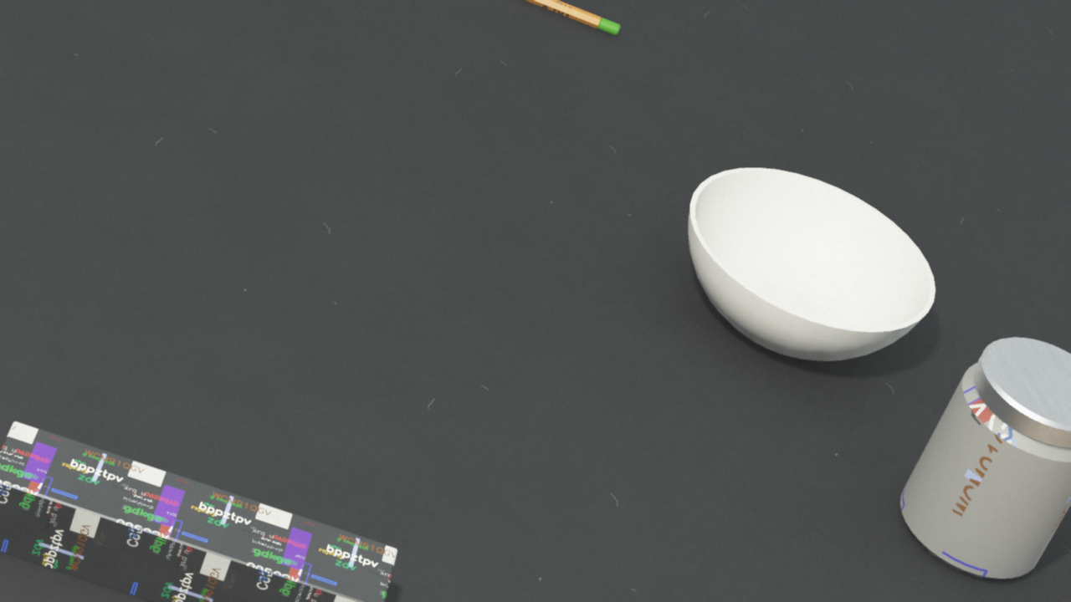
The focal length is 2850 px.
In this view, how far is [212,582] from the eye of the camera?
1309 millimetres

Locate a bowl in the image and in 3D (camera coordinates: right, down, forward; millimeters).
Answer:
(805, 265), at (162, -21, 1715)

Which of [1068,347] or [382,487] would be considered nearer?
[382,487]

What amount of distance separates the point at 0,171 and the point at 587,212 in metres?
0.36

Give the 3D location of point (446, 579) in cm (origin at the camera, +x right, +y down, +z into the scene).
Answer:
(-4.4, 13.7, 139.9)

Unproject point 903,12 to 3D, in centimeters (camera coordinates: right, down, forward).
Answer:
(26.5, -20.8, 205.3)

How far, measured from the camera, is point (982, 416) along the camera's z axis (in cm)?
149.6

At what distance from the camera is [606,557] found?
4.768 ft

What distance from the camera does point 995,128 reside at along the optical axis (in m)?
1.96

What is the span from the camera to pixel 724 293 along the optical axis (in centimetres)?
161.0

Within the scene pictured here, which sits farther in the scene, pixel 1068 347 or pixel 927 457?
pixel 1068 347

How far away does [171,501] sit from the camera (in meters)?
1.32

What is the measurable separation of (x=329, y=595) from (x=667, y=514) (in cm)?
25.4

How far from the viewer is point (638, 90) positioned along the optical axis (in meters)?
1.84

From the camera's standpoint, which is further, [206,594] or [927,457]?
[927,457]

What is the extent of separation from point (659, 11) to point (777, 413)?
424 mm

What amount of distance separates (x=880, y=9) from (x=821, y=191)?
36.9 cm

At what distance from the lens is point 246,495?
1.40m
